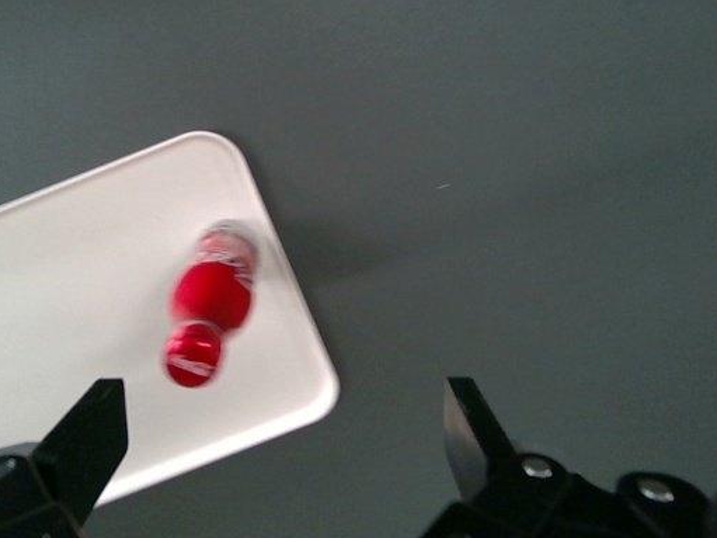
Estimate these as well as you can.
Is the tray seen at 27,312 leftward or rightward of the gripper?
left
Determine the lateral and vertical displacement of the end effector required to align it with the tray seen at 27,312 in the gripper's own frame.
22.2 cm left / 7.1 cm down
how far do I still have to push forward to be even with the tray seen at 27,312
about 26.9 cm
